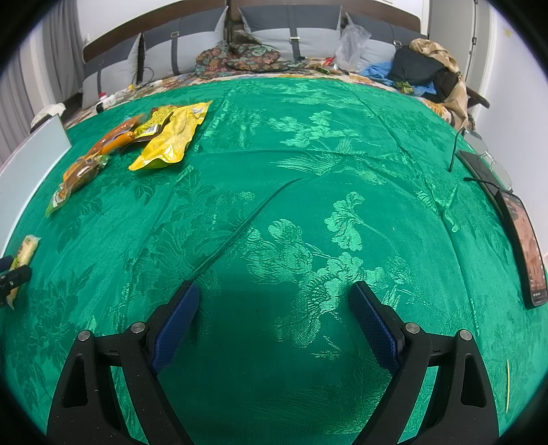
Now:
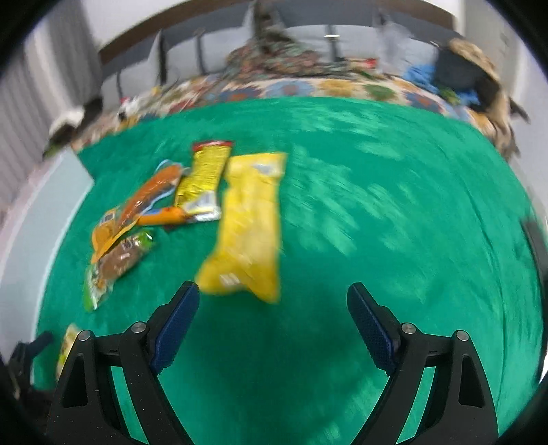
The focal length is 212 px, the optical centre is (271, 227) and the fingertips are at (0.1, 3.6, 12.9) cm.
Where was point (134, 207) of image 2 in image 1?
[100, 143]
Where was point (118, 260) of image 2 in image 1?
[80, 171]
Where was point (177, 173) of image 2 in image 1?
[135, 120]
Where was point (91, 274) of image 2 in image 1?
[57, 191]
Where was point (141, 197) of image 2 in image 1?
[106, 137]
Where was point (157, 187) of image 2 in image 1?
[119, 129]
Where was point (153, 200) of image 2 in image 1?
[114, 136]
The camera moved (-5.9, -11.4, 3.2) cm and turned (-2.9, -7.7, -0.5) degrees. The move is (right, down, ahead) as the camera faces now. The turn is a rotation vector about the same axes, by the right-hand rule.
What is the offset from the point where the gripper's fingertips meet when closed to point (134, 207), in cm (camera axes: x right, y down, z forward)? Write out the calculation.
Same point in image 1: (100, 143)
Lens distortion: too large to triangulate
Depth by eye ≈ 21.3 cm
Right of the camera ≈ -16.2 cm
Down from the camera ≈ -2.4 cm
From the fingertips = (right, down, depth) - fingertips = (-16.2, -2.4, 21.3) - (0.1, 3.6, 12.9) = (-16.3, -6.0, 8.4) cm
Would the fingertips close on that exact spot? no
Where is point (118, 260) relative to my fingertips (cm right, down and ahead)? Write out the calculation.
Same point in image 1: (80, 171)
Lens distortion: too large to triangulate
Depth by eye ≈ 17.0 cm
Right of the camera ≈ -15.3 cm
Down from the camera ≈ 3.3 cm
From the fingertips = (right, down, depth) - fingertips = (-15.3, 3.3, 17.0) - (0.1, 3.6, 12.9) = (-15.4, -0.3, 4.1) cm
Would the fingertips close on that exact spot? no
